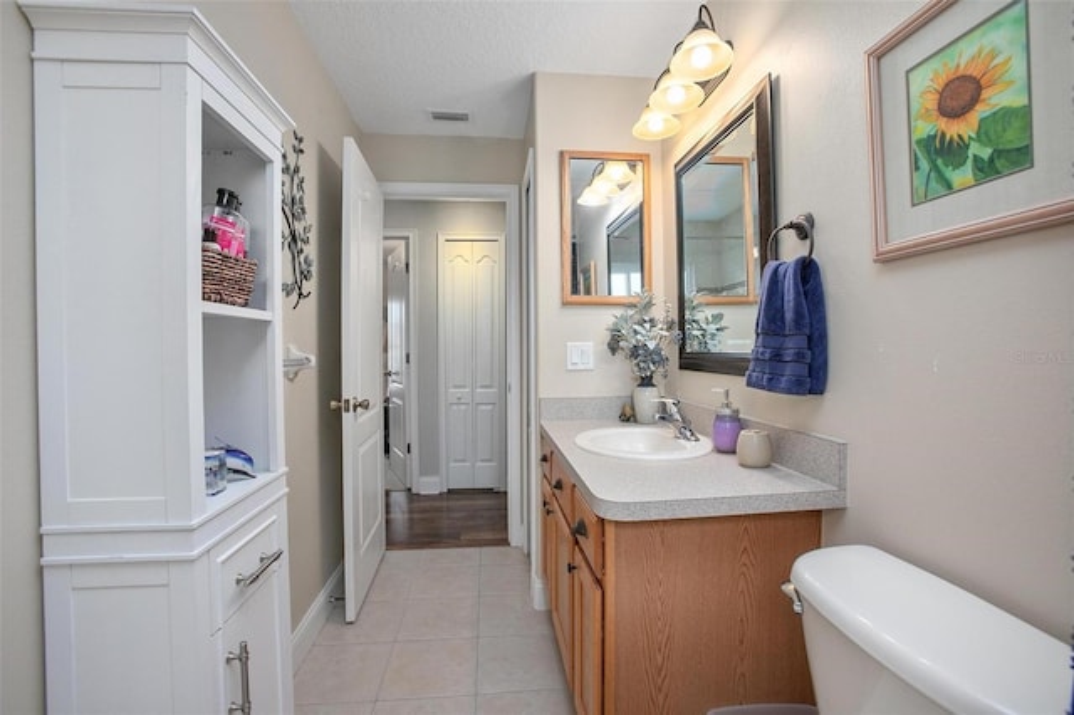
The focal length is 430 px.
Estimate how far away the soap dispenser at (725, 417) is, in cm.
133.7
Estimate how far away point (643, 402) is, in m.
1.829
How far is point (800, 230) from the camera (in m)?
1.129
